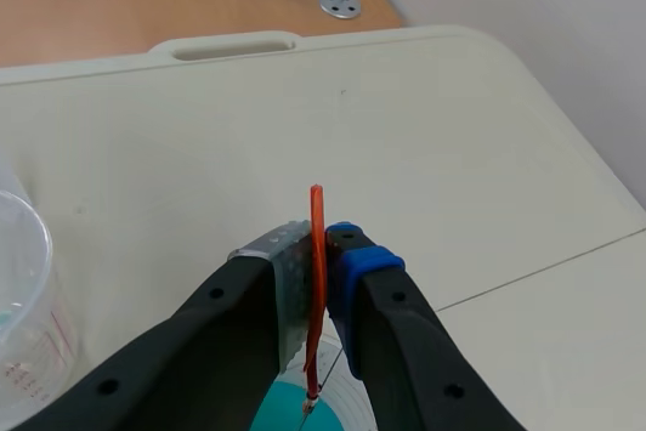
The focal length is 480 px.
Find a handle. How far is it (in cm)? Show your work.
Position in the image: (270, 41)
Opposite edges: (153, 52), (298, 39)
Size in pixels = sqrt((298 - 153)^2 + (52 - 39)^2) = 146 px
Actual size ≈ 12.2 cm
Depth = focal length * actual size / size in pixels = 480 * 12.2 / 146 = 40.1 cm
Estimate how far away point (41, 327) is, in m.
0.19
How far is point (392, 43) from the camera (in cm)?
44.7
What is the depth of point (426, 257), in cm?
33.5
